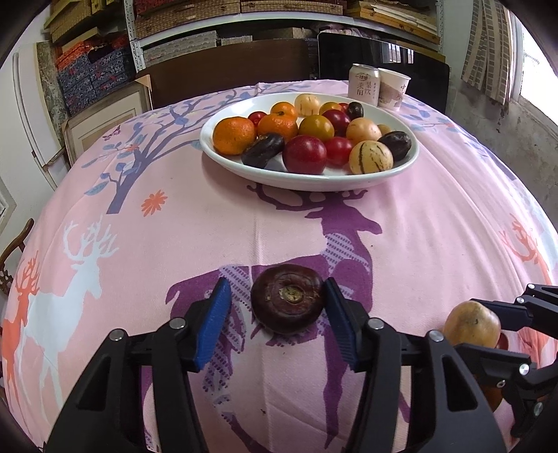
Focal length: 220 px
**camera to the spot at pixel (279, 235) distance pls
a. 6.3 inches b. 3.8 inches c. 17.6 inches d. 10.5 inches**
a.

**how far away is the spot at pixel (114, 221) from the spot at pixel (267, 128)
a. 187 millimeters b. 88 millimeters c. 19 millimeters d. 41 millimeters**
a.

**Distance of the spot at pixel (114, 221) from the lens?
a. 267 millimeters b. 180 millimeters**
b.

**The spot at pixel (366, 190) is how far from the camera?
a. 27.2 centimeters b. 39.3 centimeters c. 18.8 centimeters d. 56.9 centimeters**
c.

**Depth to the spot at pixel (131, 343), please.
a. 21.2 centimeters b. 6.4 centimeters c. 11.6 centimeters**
b.

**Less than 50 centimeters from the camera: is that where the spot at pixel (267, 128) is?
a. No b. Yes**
b.

